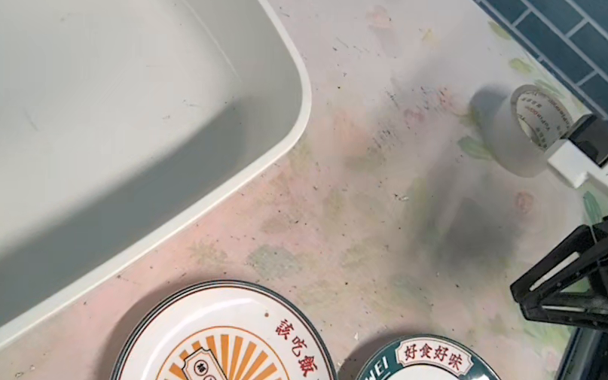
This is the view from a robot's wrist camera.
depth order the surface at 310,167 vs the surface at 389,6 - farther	The surface at 389,6.
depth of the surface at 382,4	63.8 centimeters.
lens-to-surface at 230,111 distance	48.7 centimeters.
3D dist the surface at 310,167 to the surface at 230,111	9.3 centimeters.
